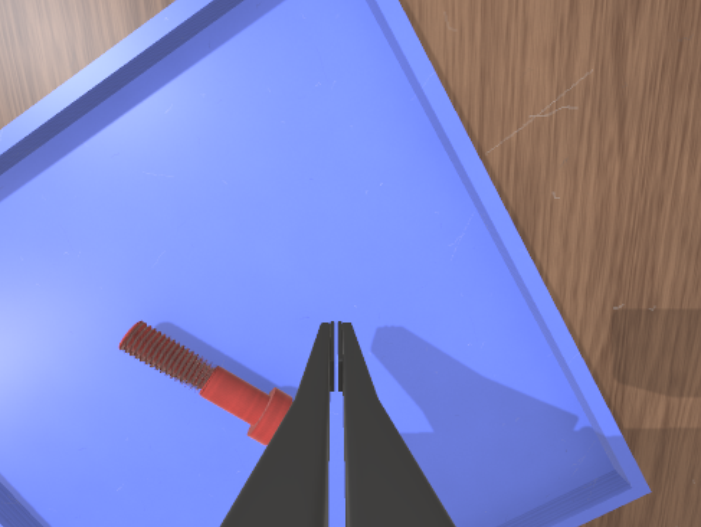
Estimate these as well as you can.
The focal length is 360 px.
measured depth of the tray at [239, 252] ... 13 cm
depth order the spot at [649, 363] vs the bolt at [209, 380] - farther ... the spot at [649, 363]
the spot at [65, 382] depth from viewpoint ... 14 cm
the spot at [30, 280] distance from lens ... 13 cm
the spot at [245, 362] camera range ... 14 cm
